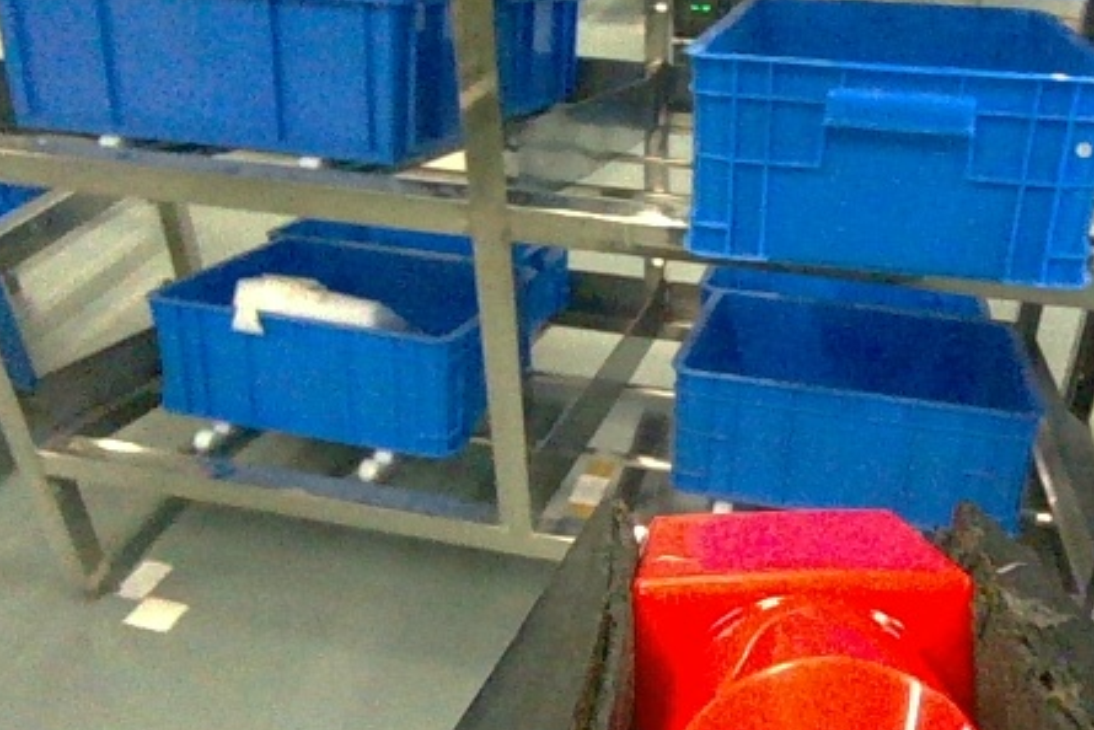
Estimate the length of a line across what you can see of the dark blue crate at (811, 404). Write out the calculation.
Physical span ~ 40.0 cm
Opposite edges: (678, 388), (1034, 433)
Span in the image = sqrt((1034 - 678)**2 + (433 - 388)**2) = 359 px
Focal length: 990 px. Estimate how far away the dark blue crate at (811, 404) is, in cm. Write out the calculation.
Depth = focal length * physical span / span in the image = 990 * 40.0 / 359 = 110.3 cm
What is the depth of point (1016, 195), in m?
0.735
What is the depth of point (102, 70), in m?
1.022
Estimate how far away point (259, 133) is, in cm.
101.1
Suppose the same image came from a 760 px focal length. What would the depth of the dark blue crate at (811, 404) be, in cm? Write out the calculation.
Depth = focal length * physical span / span in the image = 760 * 40.0 / 359 = 84.7 cm
